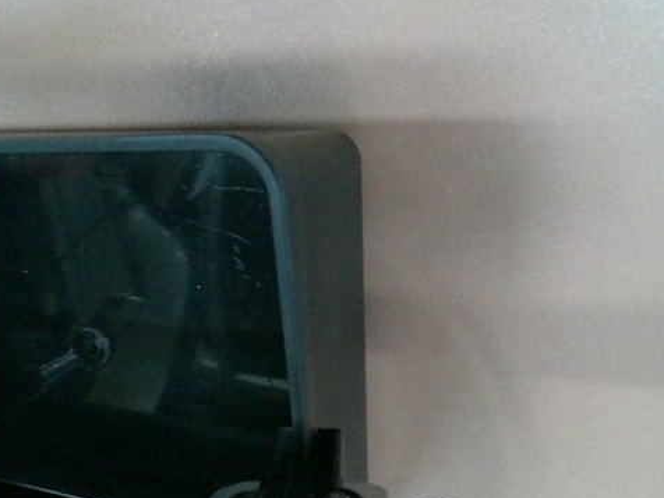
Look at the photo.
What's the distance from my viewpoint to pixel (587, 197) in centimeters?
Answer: about 20.4 centimetres
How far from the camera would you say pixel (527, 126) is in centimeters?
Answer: about 20.3 centimetres
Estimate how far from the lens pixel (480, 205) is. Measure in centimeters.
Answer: about 21.7 centimetres
